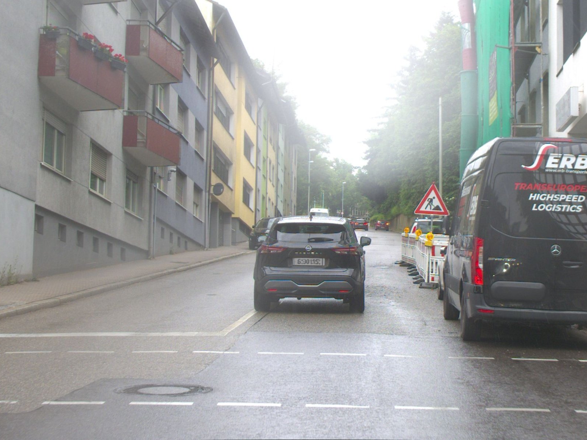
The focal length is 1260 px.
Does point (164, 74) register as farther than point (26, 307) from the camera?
Yes

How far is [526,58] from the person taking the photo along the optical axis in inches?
1269

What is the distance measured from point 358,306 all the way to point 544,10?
18027 mm

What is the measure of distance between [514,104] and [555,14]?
2611 mm

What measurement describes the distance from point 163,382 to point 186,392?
0.49 m

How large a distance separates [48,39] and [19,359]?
1551 centimetres

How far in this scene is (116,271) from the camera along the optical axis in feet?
109

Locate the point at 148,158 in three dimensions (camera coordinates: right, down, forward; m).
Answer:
(-4.64, -1.95, 40.34)

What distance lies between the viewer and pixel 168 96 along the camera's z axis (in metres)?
46.4

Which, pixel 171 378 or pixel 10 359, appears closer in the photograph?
pixel 171 378

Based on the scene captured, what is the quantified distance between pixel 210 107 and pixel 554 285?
4158 cm

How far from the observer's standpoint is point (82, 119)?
31.4 meters

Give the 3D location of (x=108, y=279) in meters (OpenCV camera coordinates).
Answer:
(-4.39, 1.41, 29.78)

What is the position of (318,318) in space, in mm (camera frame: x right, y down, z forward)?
(384, 1521, 19560)

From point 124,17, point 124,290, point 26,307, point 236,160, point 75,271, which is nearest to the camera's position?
point 26,307

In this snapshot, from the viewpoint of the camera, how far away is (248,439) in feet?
28.1

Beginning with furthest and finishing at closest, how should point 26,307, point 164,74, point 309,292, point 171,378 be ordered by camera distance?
1. point 164,74
2. point 26,307
3. point 309,292
4. point 171,378

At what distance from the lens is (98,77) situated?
96.1 feet

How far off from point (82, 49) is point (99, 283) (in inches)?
207

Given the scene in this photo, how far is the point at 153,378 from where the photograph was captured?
461 inches

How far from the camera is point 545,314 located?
14.9 meters

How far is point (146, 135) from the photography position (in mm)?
37942

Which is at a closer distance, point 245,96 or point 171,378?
point 171,378
